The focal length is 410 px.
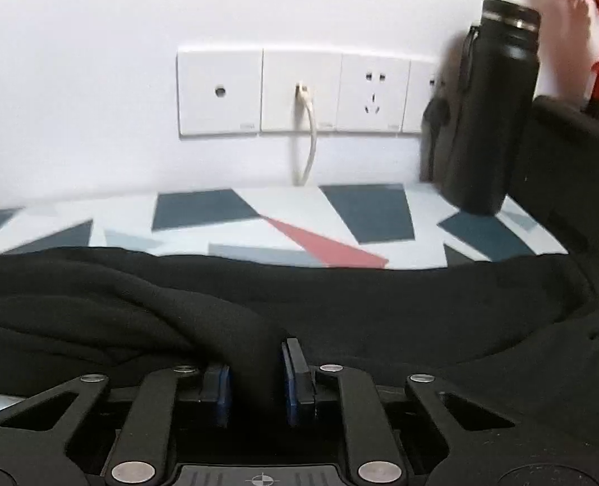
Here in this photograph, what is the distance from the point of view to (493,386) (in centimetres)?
19.2

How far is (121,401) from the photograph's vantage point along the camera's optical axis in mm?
79

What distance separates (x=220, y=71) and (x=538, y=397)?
0.385 m

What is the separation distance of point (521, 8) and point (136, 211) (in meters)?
0.456

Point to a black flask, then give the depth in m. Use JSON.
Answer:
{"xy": [491, 106], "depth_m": 0.406}

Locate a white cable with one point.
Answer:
(313, 137)

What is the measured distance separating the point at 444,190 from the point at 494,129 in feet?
0.339

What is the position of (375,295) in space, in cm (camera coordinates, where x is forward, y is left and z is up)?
(30.6, -5.6, -3.8)

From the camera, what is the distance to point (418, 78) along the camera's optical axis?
17.93 inches

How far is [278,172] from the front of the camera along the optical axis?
0.477 meters

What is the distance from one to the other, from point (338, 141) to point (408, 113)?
94 mm

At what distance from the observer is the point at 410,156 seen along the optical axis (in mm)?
514

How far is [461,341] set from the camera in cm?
25.1

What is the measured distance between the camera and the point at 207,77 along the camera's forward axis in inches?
15.47

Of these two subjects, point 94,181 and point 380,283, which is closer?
point 380,283

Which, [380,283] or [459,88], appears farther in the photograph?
[459,88]

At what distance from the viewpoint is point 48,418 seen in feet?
0.229

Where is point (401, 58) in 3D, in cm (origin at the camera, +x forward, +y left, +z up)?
(43.7, -11.9, 20.9)

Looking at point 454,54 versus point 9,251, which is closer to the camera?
point 9,251

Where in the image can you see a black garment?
[333, 308]

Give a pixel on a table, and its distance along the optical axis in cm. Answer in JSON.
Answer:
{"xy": [220, 218], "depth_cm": 40.7}
